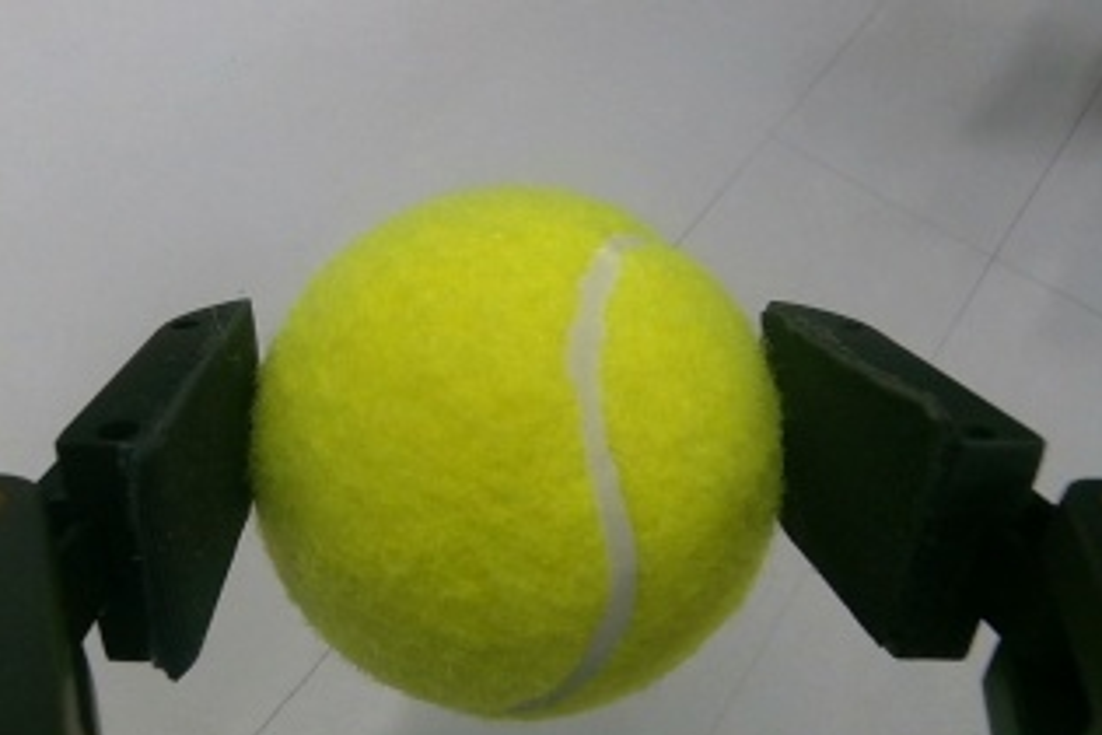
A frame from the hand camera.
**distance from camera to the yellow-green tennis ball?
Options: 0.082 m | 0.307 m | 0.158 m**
0.082 m

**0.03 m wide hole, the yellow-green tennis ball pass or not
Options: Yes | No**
No

